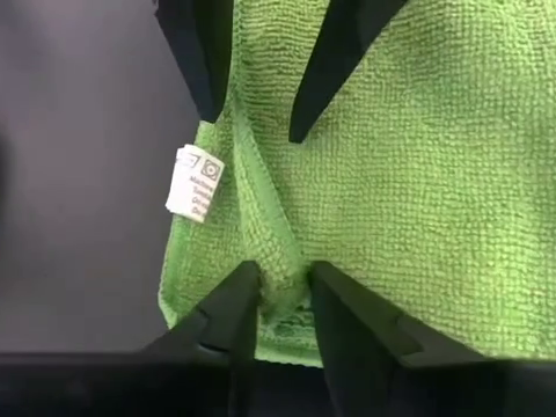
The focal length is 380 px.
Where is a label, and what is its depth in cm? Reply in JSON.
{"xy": [195, 184], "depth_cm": 11.8}
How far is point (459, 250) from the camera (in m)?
0.102
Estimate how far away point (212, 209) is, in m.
0.122
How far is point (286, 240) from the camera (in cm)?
11.0
